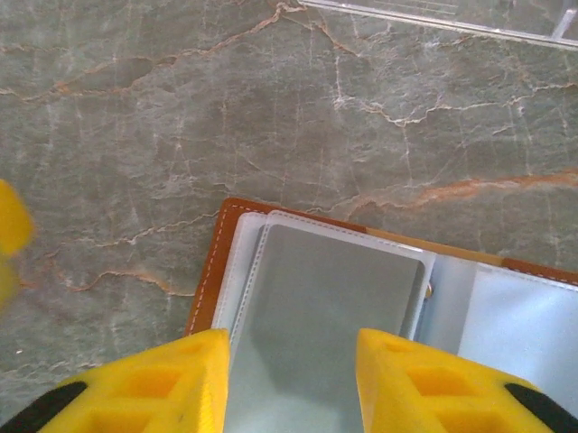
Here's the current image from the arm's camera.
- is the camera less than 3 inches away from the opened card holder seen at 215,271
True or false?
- false
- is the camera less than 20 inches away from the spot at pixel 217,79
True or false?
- true
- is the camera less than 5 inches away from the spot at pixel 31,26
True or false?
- false
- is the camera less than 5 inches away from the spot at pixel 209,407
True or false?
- true
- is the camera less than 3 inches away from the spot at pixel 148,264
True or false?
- false
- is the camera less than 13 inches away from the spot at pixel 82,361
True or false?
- true
